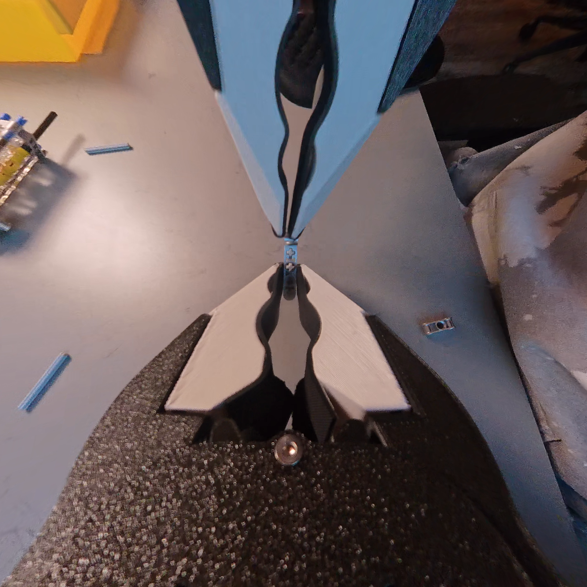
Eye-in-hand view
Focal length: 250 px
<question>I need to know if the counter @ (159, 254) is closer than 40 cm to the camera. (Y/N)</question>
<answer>Y</answer>
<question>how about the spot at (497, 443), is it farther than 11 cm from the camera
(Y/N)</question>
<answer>Y</answer>
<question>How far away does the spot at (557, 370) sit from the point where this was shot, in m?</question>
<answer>0.144 m</answer>
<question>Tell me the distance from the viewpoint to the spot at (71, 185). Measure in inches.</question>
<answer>8.7 in</answer>
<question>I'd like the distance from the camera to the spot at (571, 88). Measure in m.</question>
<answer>1.212 m</answer>
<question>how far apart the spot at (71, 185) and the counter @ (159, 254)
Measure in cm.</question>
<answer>11.3 cm</answer>
